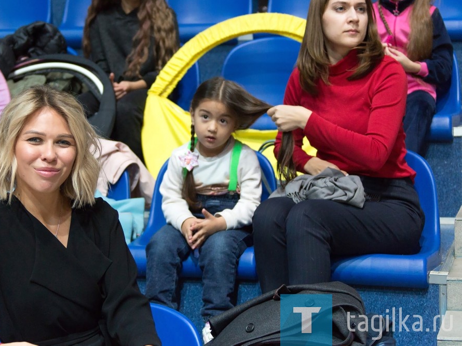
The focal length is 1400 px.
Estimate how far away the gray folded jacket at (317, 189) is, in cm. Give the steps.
Edge pixels: (271, 193), (365, 201)
Real size ≈ 26.5 cm
Apparent size = √((365 - 271)² + (201 - 193)²) = 94 px
Distance from the camera = focal length × real size / apparent size = 1400 × 26.5 / 94 = 394.7 cm
